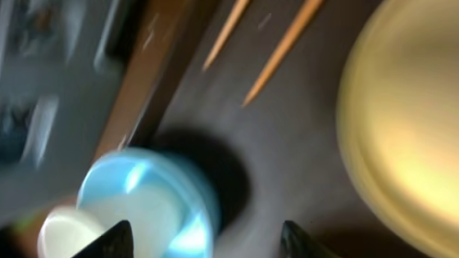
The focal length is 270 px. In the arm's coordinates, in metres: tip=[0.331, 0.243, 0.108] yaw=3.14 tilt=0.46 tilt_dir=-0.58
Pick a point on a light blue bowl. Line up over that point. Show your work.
Light blue bowl: at (148, 221)
Where the gripper would land: (263, 167)
Gap right in the image ≈ -0.075 m
Gap up in the image ≈ -0.041 m
Image right, in the arm's axes = (cos(yaw), sin(yaw)) = (cos(3.14), sin(3.14)) = (-1.000, 0.002)
Image up, in the arm's axes = (-sin(yaw), cos(yaw)) = (-0.002, -1.000)
Move = gap right * image right + gap up * image up = -0.075 * (-1.000, 0.002) + (-0.041) * (-0.002, -1.000) = (0.075, 0.041) m
New position = tip + move = (0.331, 0.243) + (0.075, 0.041) = (0.406, 0.284) m
Distance to move = sqrt(0.075^2 + 0.041^2) = 0.085 m
Already lined up (within 0.02 m)? 0.085 >= 0.02, so no
